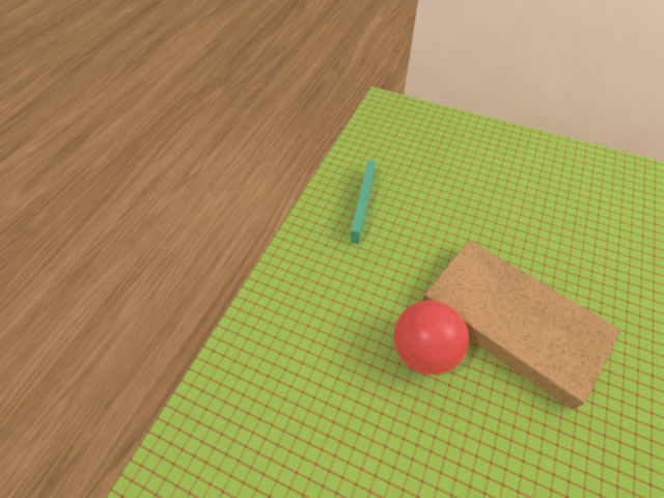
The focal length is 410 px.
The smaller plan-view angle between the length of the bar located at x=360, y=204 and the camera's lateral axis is 78 degrees.
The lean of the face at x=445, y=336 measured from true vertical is 66 degrees.
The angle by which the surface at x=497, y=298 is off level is 0 degrees.
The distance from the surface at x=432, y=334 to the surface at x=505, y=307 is 3.5 in.
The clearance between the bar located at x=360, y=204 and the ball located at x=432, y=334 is 3.6 in.
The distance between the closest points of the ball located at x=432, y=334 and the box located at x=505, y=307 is 0.2 in.
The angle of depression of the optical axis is 56 degrees.
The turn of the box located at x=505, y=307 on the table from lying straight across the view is 40 degrees.
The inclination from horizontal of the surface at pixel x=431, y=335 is 23 degrees.
